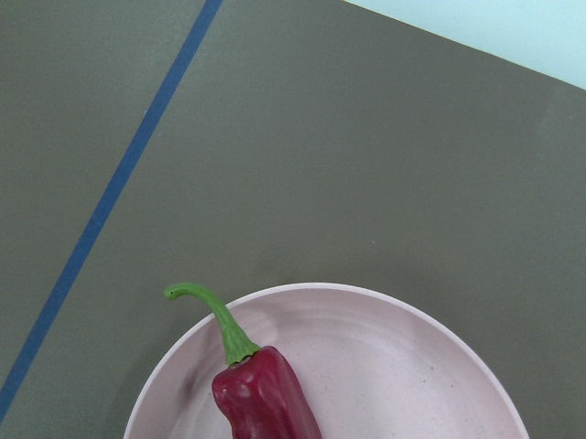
camera-to-spot at 4,301 distance (cm)	26.7
the spot at 184,93 depth estimate (cm)	27.0
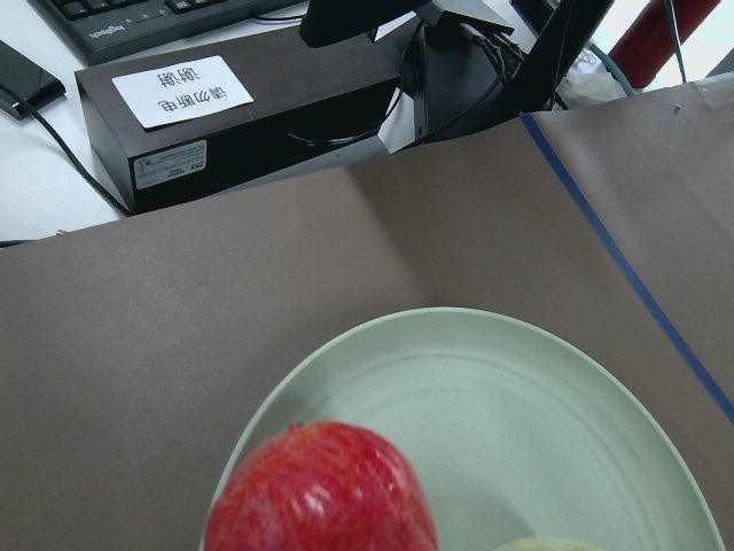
camera-to-spot at 119,245 distance (cm)	26.2
the spot at 127,348 depth estimate (cm)	23.9
